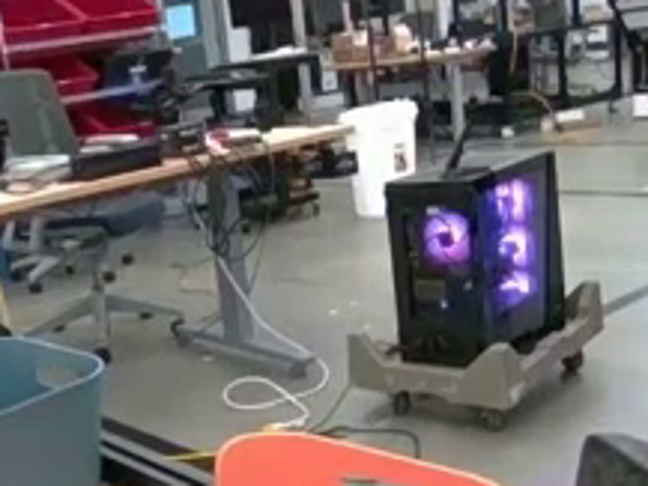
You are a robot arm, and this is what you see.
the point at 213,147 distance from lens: 3.0 metres.
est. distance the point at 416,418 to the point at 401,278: 0.4 metres.
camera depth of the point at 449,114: 5.2 metres.
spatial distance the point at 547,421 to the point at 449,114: 3.0 metres.
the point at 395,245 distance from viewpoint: 2.5 metres.
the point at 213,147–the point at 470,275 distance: 1.0 metres.
